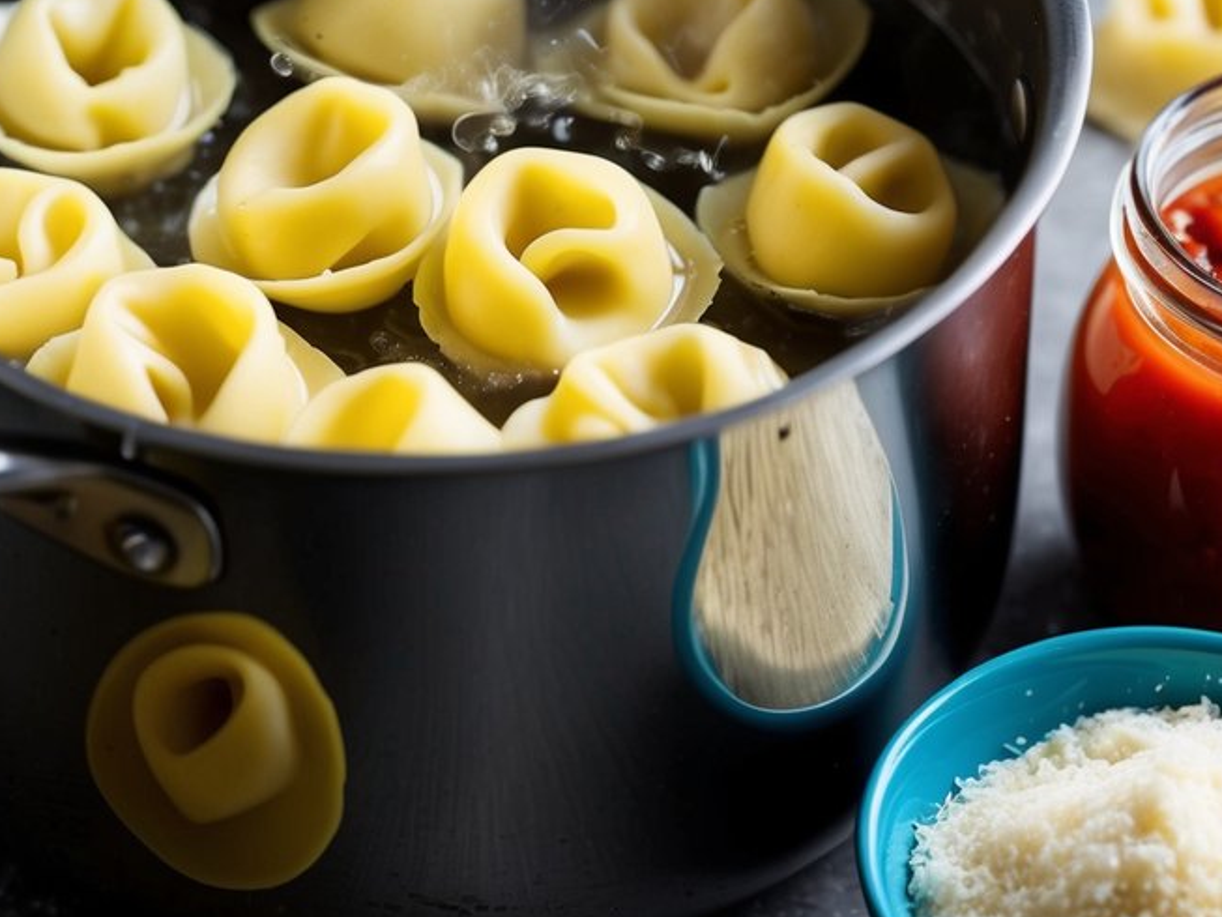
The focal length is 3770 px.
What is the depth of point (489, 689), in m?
0.518
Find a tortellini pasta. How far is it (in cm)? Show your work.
Pixel: (713, 43)
Edge pixels: (547, 64), (869, 27)
Size in the image = √((869 − 547)² + (64 − 27)²) = 324 px
Actual size ≈ 5.6 cm
Depth = focal length × actual size / size in the image = 3770 × 5.6 / 324 = 65.2 cm
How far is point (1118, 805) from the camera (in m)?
0.537
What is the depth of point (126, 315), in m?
0.566
